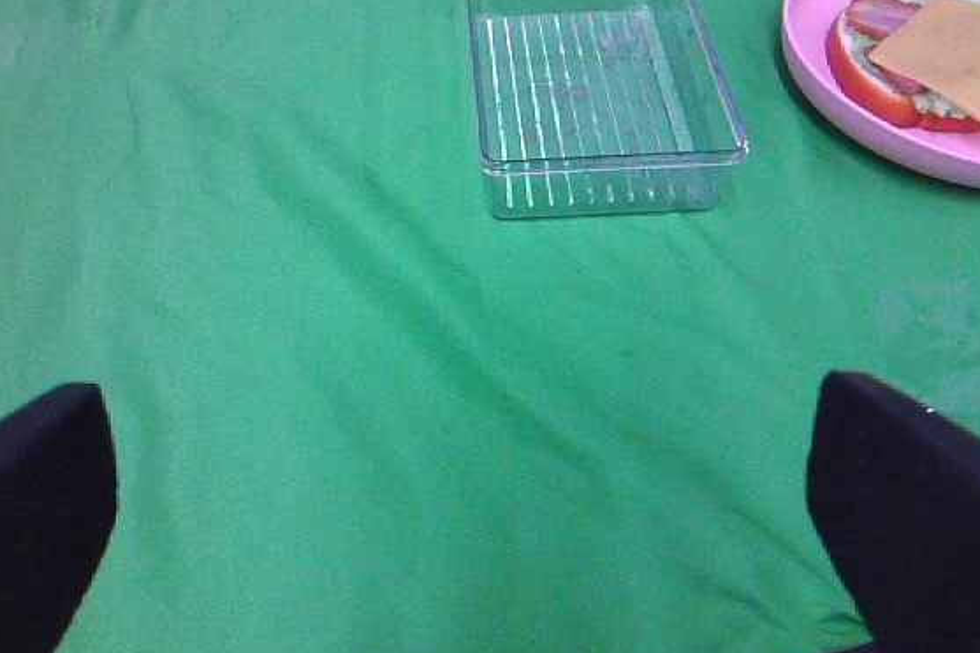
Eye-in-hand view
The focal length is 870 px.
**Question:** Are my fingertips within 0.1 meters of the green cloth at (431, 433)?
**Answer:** No

